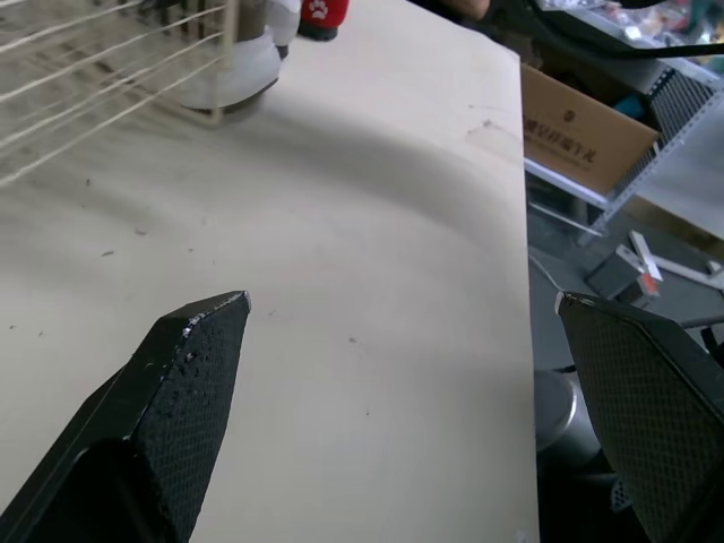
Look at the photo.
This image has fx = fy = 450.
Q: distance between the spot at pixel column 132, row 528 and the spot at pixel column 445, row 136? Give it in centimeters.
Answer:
37.0 cm
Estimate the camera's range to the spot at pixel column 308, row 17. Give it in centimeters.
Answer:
39.4 cm
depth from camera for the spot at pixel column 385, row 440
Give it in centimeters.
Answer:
18.2 cm
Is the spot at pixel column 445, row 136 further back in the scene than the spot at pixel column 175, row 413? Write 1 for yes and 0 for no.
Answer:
1
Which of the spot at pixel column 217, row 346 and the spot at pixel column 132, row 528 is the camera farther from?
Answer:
The spot at pixel column 217, row 346
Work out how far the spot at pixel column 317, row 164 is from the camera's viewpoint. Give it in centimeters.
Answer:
29.1 cm
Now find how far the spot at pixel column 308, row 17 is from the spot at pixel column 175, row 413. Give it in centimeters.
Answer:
41.3 cm
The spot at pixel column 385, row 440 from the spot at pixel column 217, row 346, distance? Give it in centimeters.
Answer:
12.0 cm
